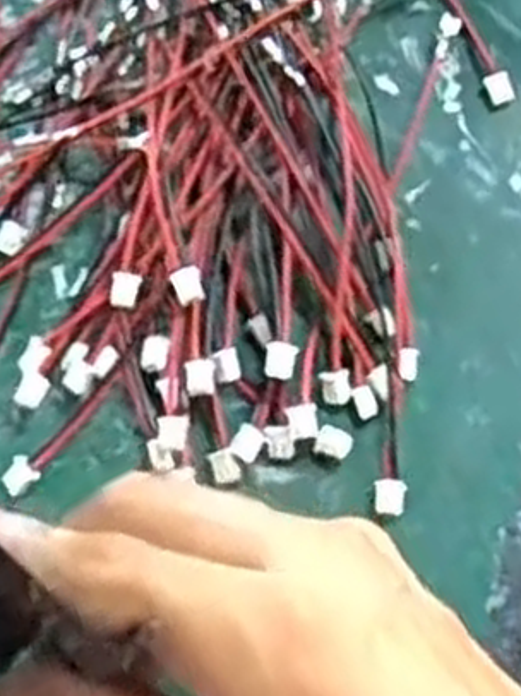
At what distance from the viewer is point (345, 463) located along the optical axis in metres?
0.353

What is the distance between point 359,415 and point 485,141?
0.298 feet

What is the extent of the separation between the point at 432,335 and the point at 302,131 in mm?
70

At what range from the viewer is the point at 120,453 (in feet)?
1.175

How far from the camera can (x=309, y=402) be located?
0.347m

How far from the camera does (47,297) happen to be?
1.220 ft

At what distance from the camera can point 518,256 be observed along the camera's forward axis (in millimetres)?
365

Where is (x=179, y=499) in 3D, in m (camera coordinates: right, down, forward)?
(-0.017, 0.031, 0.277)

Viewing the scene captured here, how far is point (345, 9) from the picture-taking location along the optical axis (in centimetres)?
38.3

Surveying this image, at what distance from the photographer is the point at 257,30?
1.188 feet

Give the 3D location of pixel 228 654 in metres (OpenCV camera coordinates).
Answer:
(-0.006, 0.055, 0.242)

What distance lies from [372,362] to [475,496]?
0.044 m

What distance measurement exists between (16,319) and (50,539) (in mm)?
109

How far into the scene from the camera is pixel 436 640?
0.267m

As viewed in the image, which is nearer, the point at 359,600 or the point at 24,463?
the point at 359,600

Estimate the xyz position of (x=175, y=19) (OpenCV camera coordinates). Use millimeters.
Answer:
(-25, -96, 370)

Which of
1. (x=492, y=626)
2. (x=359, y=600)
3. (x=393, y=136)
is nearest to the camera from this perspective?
(x=359, y=600)

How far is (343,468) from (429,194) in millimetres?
82

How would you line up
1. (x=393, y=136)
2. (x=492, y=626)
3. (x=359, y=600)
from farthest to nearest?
1. (x=393, y=136)
2. (x=492, y=626)
3. (x=359, y=600)

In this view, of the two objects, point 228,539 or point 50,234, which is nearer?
point 228,539

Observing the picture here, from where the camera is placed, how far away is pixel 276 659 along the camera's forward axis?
241 mm

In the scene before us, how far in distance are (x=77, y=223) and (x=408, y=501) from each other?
122mm

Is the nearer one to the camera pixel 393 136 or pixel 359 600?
pixel 359 600
